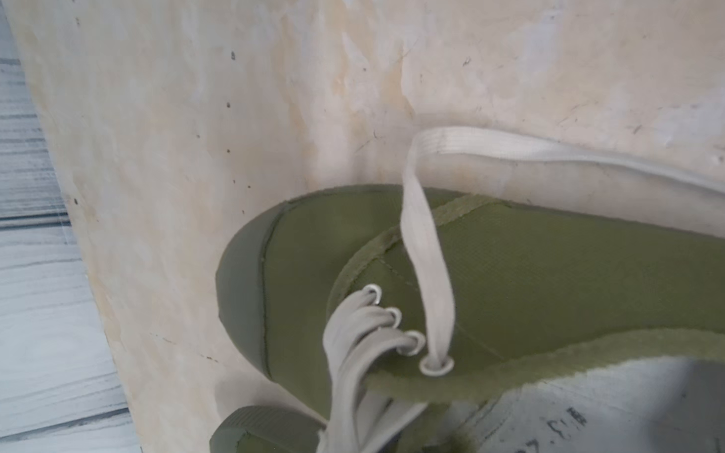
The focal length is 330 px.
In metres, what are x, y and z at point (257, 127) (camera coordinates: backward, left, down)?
(-0.182, 0.053, -0.047)

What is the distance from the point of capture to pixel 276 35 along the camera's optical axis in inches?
6.39

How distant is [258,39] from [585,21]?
0.443 feet

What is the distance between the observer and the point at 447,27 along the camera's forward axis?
5.08 inches

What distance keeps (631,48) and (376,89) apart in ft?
0.29

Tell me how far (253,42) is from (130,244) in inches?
7.37

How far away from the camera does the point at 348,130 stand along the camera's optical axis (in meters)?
0.16

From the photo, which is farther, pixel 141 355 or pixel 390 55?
pixel 141 355

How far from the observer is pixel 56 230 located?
30.8 cm

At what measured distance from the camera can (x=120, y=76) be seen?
0.22 meters

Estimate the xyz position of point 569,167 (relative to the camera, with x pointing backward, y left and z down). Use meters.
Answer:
(-0.122, -0.077, -0.020)

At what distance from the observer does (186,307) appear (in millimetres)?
260

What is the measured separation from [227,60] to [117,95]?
0.10 m

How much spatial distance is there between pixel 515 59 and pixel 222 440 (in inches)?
10.83

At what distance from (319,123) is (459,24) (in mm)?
71

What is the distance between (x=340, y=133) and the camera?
161 millimetres

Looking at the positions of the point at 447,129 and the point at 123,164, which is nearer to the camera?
the point at 447,129

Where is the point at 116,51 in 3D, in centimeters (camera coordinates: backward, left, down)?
(-21.3, 14.1, -9.4)

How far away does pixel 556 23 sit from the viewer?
114 mm

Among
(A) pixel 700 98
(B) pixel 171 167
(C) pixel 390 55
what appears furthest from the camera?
(B) pixel 171 167

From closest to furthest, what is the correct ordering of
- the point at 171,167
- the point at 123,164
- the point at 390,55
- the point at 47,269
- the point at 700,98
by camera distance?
the point at 700,98 < the point at 390,55 < the point at 171,167 < the point at 123,164 < the point at 47,269

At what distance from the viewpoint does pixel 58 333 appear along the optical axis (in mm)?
330

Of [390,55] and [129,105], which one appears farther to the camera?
[129,105]
